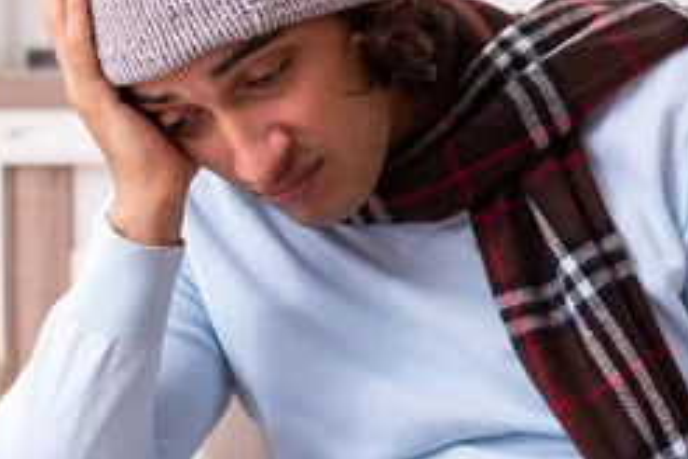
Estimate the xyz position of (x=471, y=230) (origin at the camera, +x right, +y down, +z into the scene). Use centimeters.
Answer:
(9, 0, 168)

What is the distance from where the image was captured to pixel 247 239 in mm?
1716

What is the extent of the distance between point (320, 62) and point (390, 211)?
141mm

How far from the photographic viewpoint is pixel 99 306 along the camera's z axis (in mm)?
1616

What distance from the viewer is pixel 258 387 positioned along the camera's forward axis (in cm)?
172

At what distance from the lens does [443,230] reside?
1.69 m

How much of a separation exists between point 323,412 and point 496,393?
13cm

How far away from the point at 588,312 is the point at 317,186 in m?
0.20

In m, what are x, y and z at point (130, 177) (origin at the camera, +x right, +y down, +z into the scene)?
(-0.14, -0.03, 1.61)

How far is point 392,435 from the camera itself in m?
1.67

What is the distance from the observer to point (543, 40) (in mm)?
1685

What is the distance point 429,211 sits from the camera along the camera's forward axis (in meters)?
1.65

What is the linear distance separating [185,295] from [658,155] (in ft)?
1.19

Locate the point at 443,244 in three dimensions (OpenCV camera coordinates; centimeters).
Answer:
(7, 1, 168)

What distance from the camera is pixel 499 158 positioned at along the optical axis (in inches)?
64.9

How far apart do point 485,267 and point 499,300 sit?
1.4 inches

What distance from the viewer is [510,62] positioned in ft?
5.51

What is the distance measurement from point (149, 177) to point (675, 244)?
0.35 m
